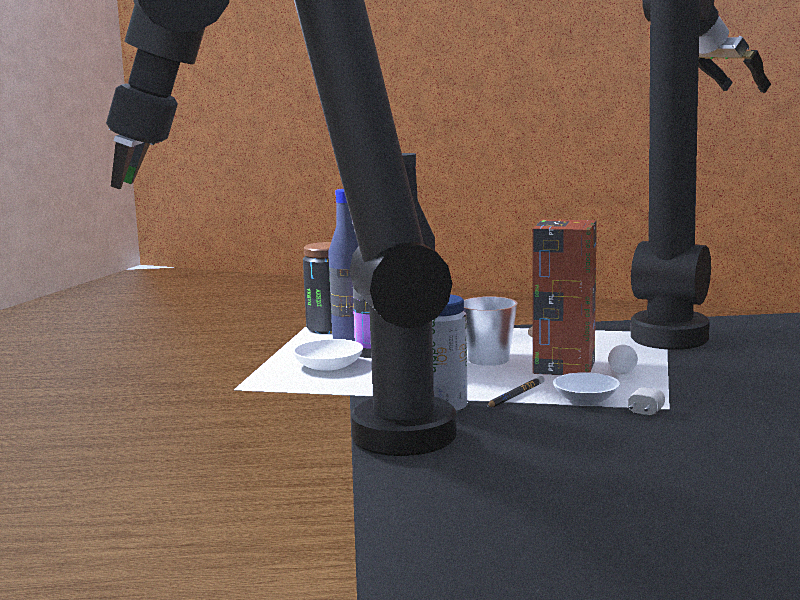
More than 0.76 meters between the camera and the pencil near [515, 391]? Yes or no?
Yes
More than 0.9 meters between the camera and the bowl near [327, 350]? Yes or no?
Yes
More than 2 meters between the camera and the ball near [622, 359]? Yes or no?
No
More than 4 meters between the camera and the surface at [682, 296]? Yes or no?
No
